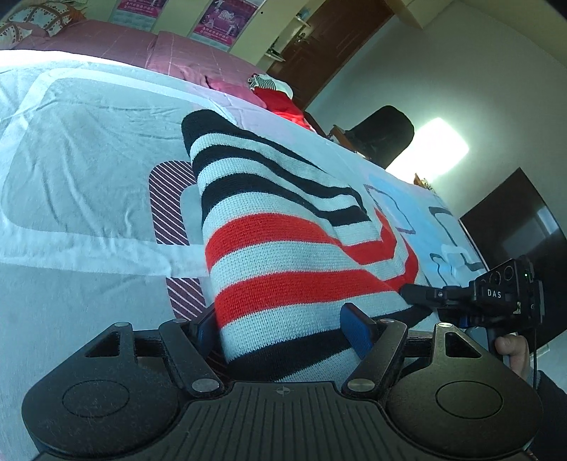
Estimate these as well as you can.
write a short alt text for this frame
A black gripper holds a striped knit garment over a bed with a light blue sheet.
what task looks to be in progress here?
handling or folding a garment on a bed
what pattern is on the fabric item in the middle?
It has black, red and whitish-grey stripes.
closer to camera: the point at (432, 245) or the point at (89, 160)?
the point at (89, 160)
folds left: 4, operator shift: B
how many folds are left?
4 folds
